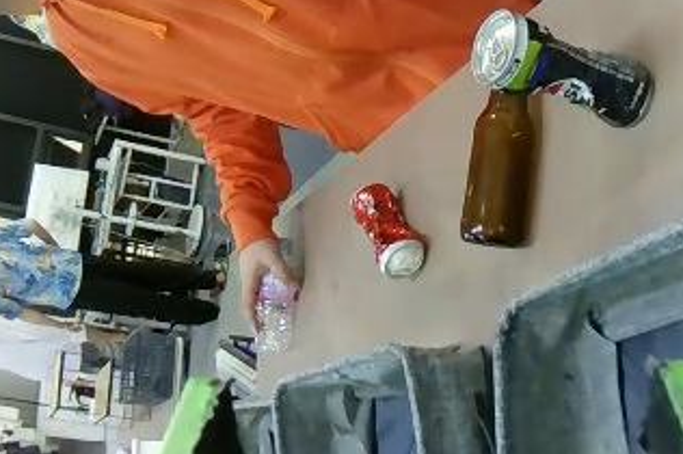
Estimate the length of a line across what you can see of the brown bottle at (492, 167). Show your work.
True size ~ 5.5 cm
Edges: (469, 165), (532, 172)
Apparent size = sqrt((532 - 469)**2 + (172 - 165)**2) = 63 px
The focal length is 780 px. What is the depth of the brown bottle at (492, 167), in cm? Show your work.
Distance = focal length * true size / apparent size = 780 * 5.5 / 63 = 68.1 cm
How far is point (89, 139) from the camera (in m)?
6.06
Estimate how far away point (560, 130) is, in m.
0.66
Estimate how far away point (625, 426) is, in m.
0.51
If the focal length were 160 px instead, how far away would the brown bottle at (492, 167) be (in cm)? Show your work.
Distance = focal length * true size / apparent size = 160 * 5.5 / 63 = 14.0 cm
